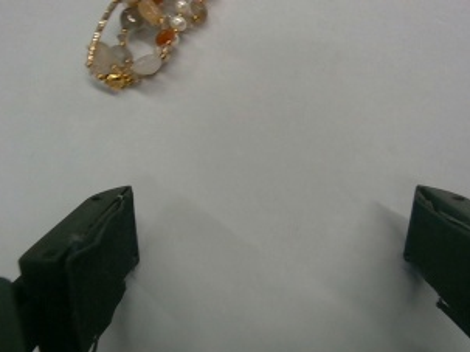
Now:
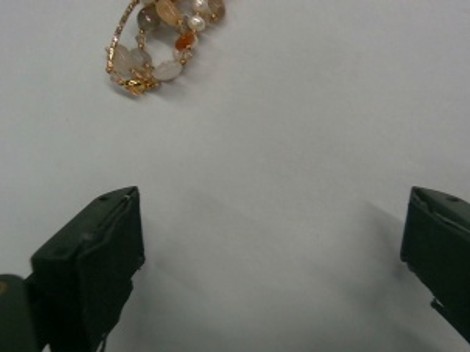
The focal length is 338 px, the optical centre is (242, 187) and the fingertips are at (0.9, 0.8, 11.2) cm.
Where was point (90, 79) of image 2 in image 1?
[70, 76]
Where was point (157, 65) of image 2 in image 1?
[136, 59]
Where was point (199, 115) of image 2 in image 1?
[177, 109]
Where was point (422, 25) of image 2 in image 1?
[398, 29]
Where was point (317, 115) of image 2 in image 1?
[297, 110]
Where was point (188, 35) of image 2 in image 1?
[168, 31]
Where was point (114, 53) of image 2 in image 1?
[94, 49]
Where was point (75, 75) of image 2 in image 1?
[55, 71]
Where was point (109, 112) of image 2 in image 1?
[87, 106]
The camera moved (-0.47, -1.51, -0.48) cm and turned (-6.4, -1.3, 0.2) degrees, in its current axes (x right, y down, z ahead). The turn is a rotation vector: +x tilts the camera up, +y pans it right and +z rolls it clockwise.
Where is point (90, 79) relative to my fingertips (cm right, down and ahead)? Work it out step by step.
Match in image 1: (70, 76)
Lens distortion: small
Without the rotation = (70, 76) rotated by (6.4, 1.3, -0.2) degrees = (72, 35)
Shift in y = 35 − 79 = -44 px
Pixels from centre = 35 − 187 = -152 px
Depth = (focal length × move down − pixels from centre × move ahead) ÷ shift = (338 × (-1.51) − (-152) × (-0.48)) ÷ (-44) = (-510.38 − 72.96) ÷ (-44) = -583.34 ÷ (-44) = 13.3 cm
Right of the camera = (x − centre x) × depth ÷ focal length = (90 − 242) × 13.3 ÷ 338 = -6.0 cm
Down from the camera = (y − centre y) × depth ÷ focal length = (79 − 187) × 13.3 ÷ 338 = -4.2 cm
From the fingertips = (right, down, depth) − fingertips = (-6.0, -4.2, 13.3) − (0.9, 0.8, 11.2) = (-6.9, -5.0, 2.1) cm
If I closed now, would that point be between the fingertips? no
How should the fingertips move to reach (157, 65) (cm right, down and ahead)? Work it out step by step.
Match in image 1: (136, 59)
Lens distortion: small
Without the rotation = (136, 59) rotated by (6.4, 1.3, -0.2) degrees = (139, 15)
Shift in y = 15 − 65 = -50 px
Pixels from centre = 15 − 187 = -172 px
Depth = (focal length × move down − pixels from centre × move ahead) ÷ shift = (338 × (-1.51) − (-172) × (-0.48)) ÷ (-50) = (-510.38 − 82.56) ÷ (-50) = -592.94 ÷ (-50) = 11.9 cm
Right of the camera = (x − centre x) × depth ÷ focal length = (157 − 242) × 11.9 ÷ 338 = -3.0 cm
Down from the camera = (y − centre y) × depth ÷ focal length = (65 − 187) × 11.9 ÷ 338 = -4.3 cm
From the fingertips = (right, down, depth) − fingertips = (-3.0, -4.3, 11.9) − (0.9, 0.8, 11.2) = (-3.9, -5.1, 0.7) cm
If I closed now, would that point be between the fingertips? no
